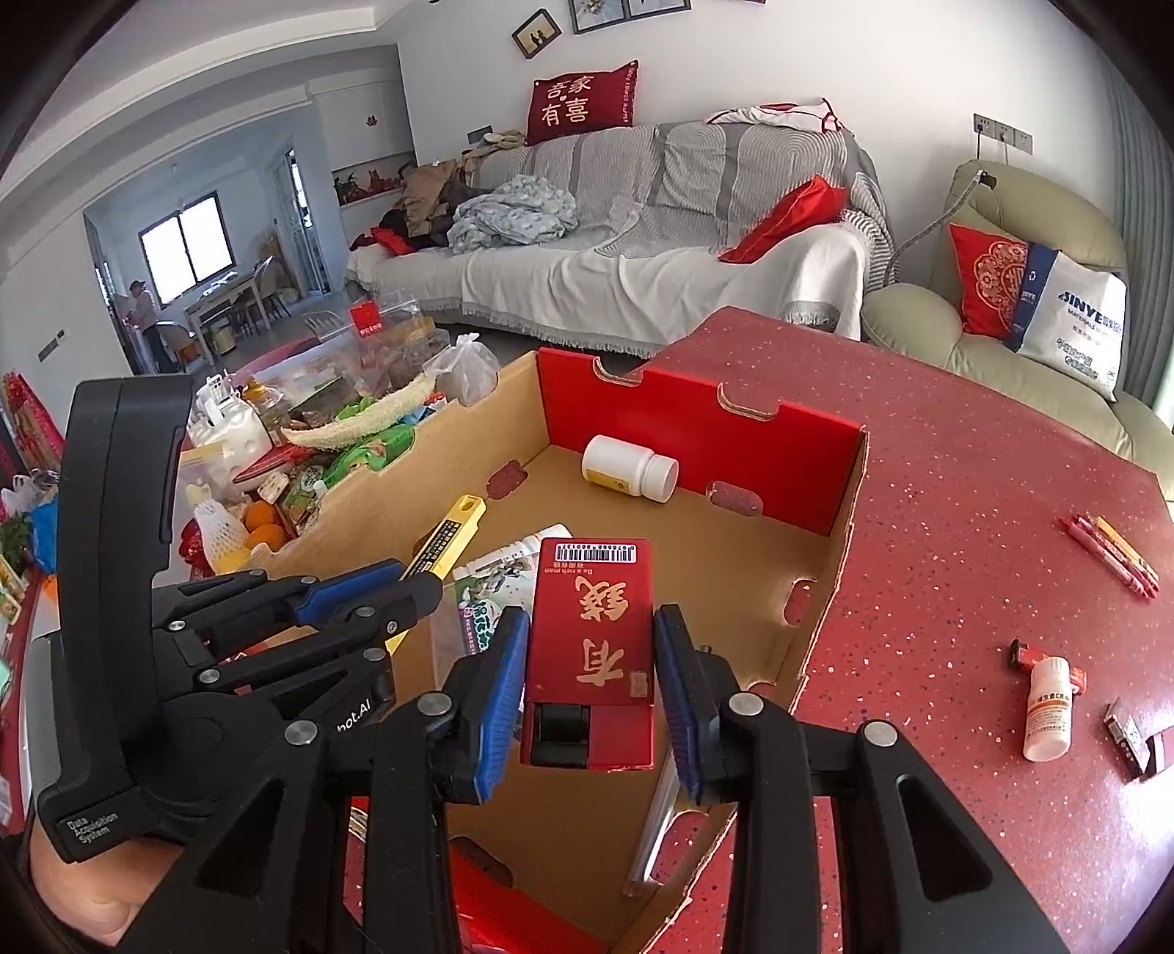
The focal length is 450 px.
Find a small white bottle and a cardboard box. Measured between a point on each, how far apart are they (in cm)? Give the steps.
Small white bottle: pixel (617, 465), depth ≈ 30.9 cm
Cardboard box: pixel (560, 829), depth ≈ 16.8 cm
Difference in the image plane ≈ 17.8 cm
Depth difference = 30.9 - 16.8 = 14.1 cm
Total distance = √(difference in the image plane² + depth difference²) = √(17.8² + 14.1²) = 22.7 cm
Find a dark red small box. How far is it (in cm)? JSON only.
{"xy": [588, 667], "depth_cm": 11.1}
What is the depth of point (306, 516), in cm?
58.8
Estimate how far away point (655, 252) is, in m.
1.257
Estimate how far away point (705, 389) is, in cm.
26.7
